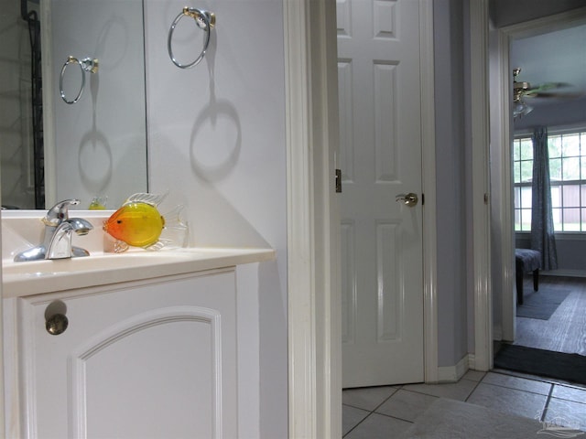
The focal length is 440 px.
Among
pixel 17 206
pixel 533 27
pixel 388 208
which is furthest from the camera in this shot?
pixel 533 27

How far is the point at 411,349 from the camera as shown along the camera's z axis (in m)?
2.22

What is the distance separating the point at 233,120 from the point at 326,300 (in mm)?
526

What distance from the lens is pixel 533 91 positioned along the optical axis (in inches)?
217

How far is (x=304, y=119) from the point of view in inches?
41.3

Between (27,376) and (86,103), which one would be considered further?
(86,103)

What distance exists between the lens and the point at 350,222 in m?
2.17

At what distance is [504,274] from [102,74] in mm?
2658

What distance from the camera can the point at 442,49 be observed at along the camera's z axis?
7.32 ft

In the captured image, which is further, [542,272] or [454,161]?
[542,272]

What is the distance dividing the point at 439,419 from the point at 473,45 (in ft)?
6.27

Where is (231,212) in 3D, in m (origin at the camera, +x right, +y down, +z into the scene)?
(-0.17, -0.02, 1.19)

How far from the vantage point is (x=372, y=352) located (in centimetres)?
219

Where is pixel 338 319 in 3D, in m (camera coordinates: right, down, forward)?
(0.11, 0.25, 1.12)

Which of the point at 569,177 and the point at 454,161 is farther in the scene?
the point at 569,177

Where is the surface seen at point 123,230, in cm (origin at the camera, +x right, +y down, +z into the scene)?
(-46, 3, 119)

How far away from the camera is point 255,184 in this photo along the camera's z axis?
114 cm

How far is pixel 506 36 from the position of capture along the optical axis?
291cm

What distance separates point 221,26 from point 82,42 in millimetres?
473

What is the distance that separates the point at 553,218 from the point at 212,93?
6.52 metres

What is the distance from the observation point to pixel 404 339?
7.28 ft

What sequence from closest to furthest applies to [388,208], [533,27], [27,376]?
[27,376] → [388,208] → [533,27]

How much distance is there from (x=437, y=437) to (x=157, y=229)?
1.29 metres
